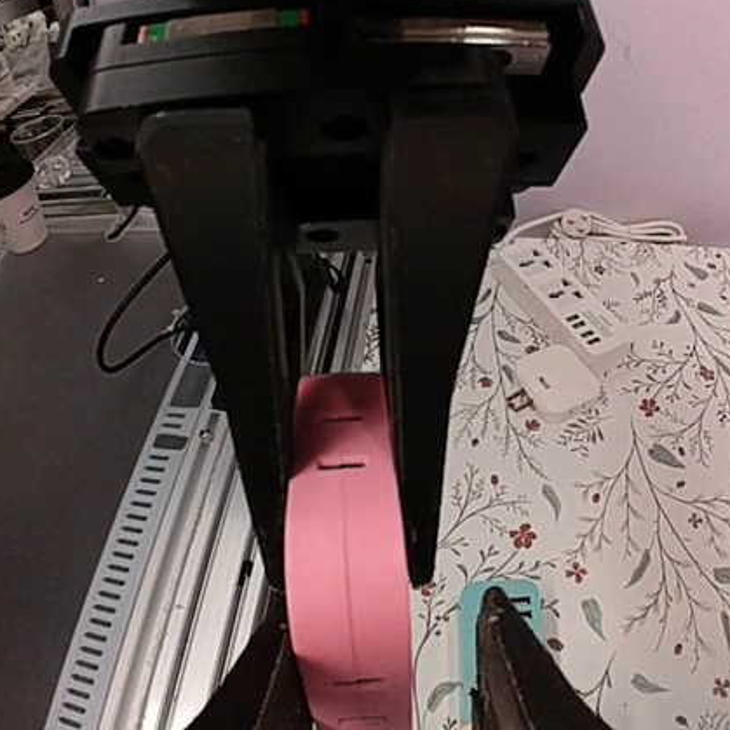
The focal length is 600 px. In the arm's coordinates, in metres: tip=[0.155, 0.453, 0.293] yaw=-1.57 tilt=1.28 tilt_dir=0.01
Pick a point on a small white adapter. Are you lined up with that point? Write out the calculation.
Small white adapter: at (556, 380)
Going straight down, the gripper lands at: (389, 614)
Offset right in the image ≈ 0.131 m
Offset up in the image ≈ 0.276 m
Image right, in the arm's axes = (cos(yaw), sin(yaw)) = (cos(-1.57), sin(-1.57)) = (0.001, -1.000)
Image up, in the arm's axes = (-sin(yaw), cos(yaw)) = (1.000, 0.001)
Move = offset right × image right + offset up × image up = 0.131 × (0.001, -1.000) + 0.276 × (1.000, 0.001) = (0.276, -0.131) m
New position = tip + move = (0.155, 0.453) + (0.276, -0.131) = (0.431, 0.322) m
Distance to move = √(0.276² + (-0.131)²) = 0.306 m
Lined up (within 0.02 m)? 0.306 ≥ 0.02, so no
